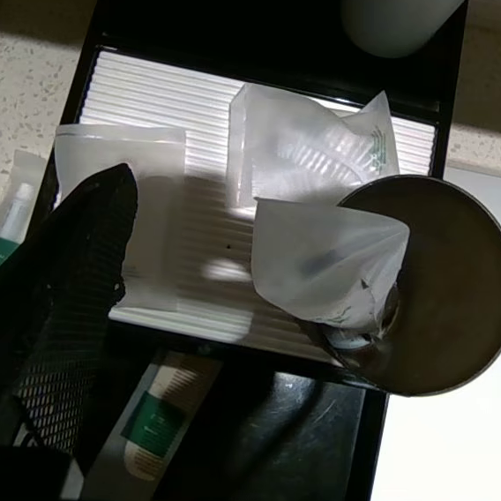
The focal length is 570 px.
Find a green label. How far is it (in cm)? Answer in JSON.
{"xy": [155, 422], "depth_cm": 33.3}
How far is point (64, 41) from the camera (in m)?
0.394
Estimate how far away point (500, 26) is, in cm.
41.9
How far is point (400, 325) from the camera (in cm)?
21.1
